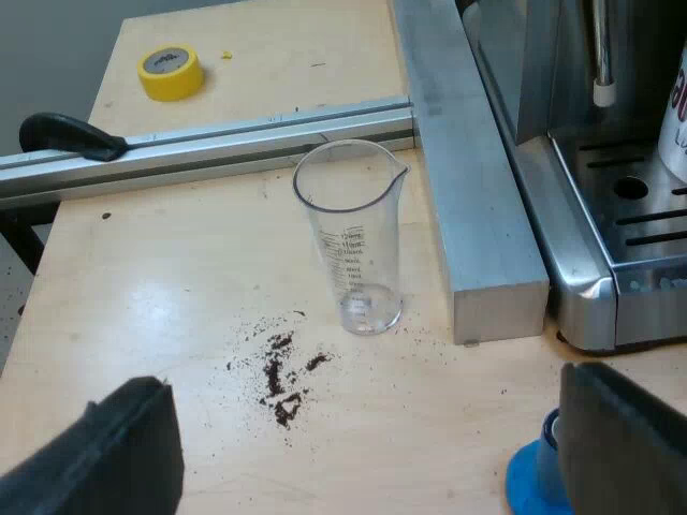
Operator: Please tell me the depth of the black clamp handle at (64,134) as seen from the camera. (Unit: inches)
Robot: 19.8 in
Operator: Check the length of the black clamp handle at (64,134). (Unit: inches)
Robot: 3.4 in
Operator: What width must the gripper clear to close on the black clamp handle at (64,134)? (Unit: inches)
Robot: 1.0 in
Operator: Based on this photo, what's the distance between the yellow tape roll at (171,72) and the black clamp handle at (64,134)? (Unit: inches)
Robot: 4.7 in
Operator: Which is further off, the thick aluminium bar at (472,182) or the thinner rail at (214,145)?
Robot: the thinner rail
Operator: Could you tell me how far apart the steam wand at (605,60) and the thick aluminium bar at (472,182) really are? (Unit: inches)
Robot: 3.9 in
